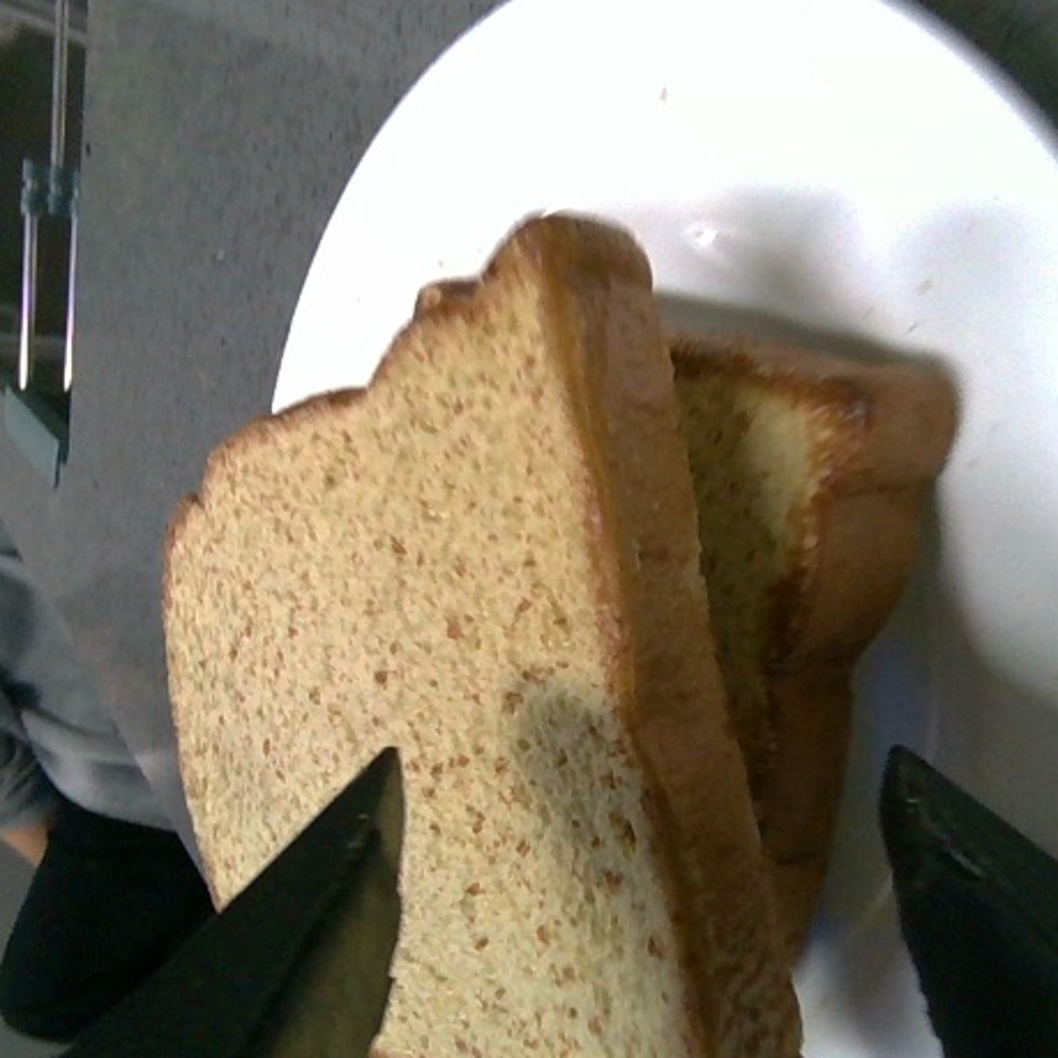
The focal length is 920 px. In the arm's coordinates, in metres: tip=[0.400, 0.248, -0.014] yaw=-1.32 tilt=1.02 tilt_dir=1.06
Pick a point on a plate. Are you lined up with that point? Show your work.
Plate: at (821, 167)
Going straight down, the gripper lands at: (621, 769)
Offset right in the picture ≈ 0.010 m
Offset up in the picture ≈ 0.076 m
Picture right, in the arm's axes = (cos(yaw), sin(yaw)) = (cos(-1.32), sin(-1.32)) = (0.248, -0.969)
Picture up, in the arm's axes = (-sin(yaw), cos(yaw)) = (0.969, 0.248)
Move = offset right * picture right + offset up * picture up = 0.010 * (0.248, -0.969) + 0.076 * (0.969, 0.248) = (0.076, 0.009) m
New position = tip + move = (0.400, 0.248) + (0.076, 0.009) = (0.476, 0.257) m
Distance to move = sqrt(0.076^2 + 0.009^2) = 0.077 m
Lined up (within 0.02 m)? 0.077 >= 0.02, so no
